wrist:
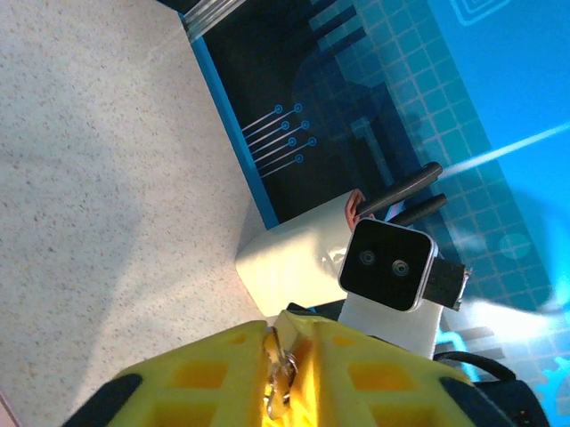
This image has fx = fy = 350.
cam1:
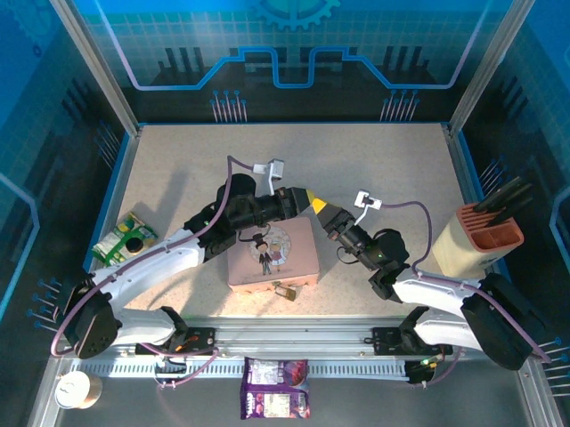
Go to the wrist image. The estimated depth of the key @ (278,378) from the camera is 9.4 centimeters.
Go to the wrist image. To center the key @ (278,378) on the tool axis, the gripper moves 0.3 centimeters to the left and 1.0 centimeters down.
